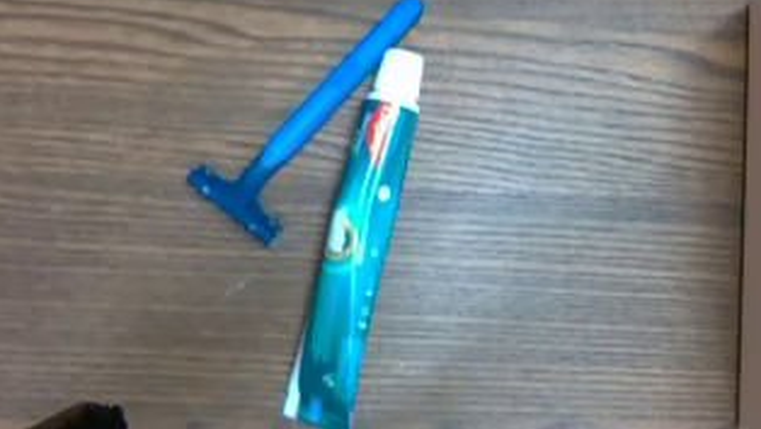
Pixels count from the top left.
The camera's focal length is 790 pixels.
The toothpaste tube — how long is it?
Answer: 5.6 in
Looking at the toothpaste tube, how wide is it?
Answer: 0.9 in
What is the distance between the camera and the toothpaste tube?
Answer: 11.2 in
